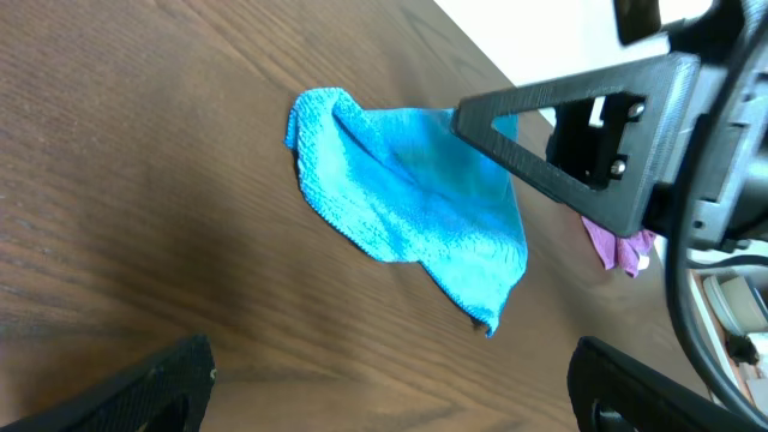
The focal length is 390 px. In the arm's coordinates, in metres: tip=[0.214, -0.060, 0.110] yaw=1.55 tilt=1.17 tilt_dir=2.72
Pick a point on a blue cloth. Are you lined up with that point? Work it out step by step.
Blue cloth: at (406, 190)
Spot straight below the gripper: (195, 398)
Offset right in the picture ≈ 0.126 m
Offset up in the picture ≈ 0.170 m
Picture right, in the arm's axes = (cos(yaw), sin(yaw)) = (cos(1.55), sin(1.55)) = (0.021, 1.000)
Picture up, in the arm's axes = (-sin(yaw), cos(yaw)) = (-1.000, 0.021)
Move = offset right × picture right + offset up × picture up = 0.126 × (0.021, 1.000) + 0.170 × (-1.000, 0.021) = (-0.167, 0.130) m
New position = tip + move = (0.214, -0.060) + (-0.167, 0.130) = (0.047, 0.070) m
Length of the move = √((-0.167)² + 0.130²) = 0.212 m
Lined up (within 0.02 m)? 0.212 ≥ 0.02, so no
